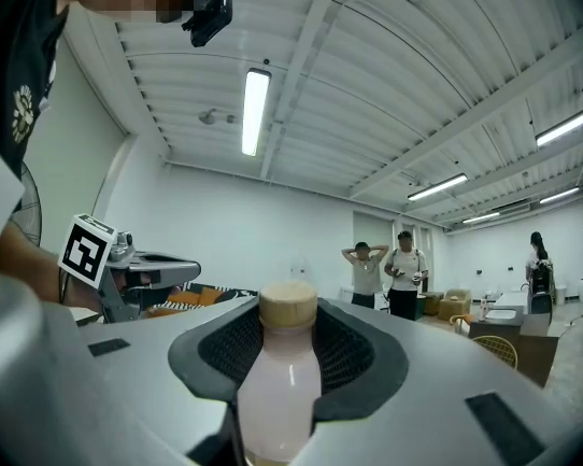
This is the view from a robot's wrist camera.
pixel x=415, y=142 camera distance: 1.81 m
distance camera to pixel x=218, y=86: 1.34 m
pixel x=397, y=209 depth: 3.96 m
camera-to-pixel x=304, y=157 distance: 2.58 m
